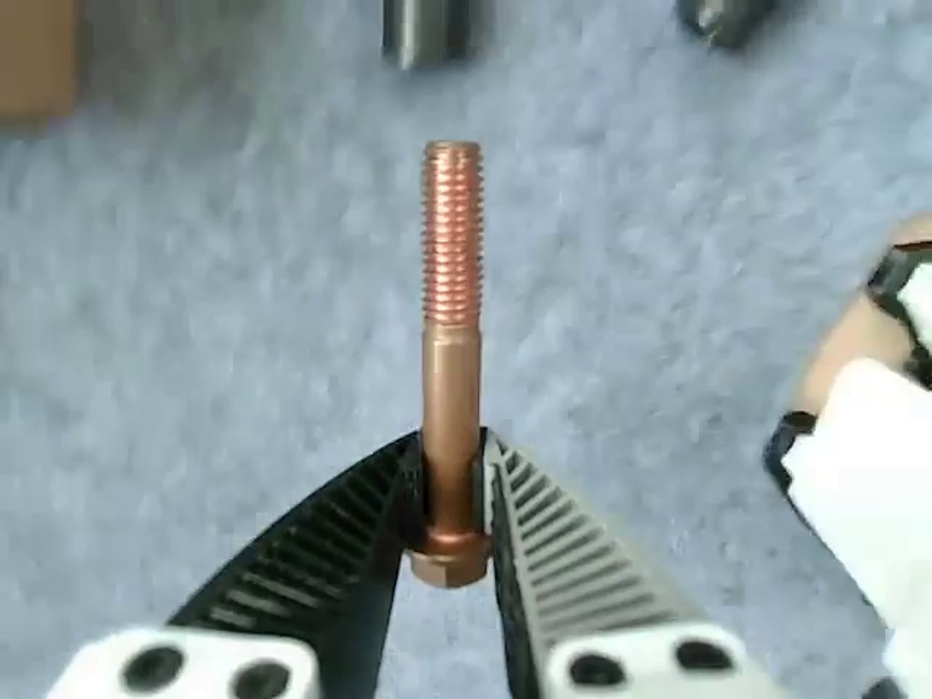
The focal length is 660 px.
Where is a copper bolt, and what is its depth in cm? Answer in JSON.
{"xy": [452, 559], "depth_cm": 11.4}
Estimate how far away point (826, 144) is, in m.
0.166
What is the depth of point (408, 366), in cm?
19.5
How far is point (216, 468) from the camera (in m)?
0.211
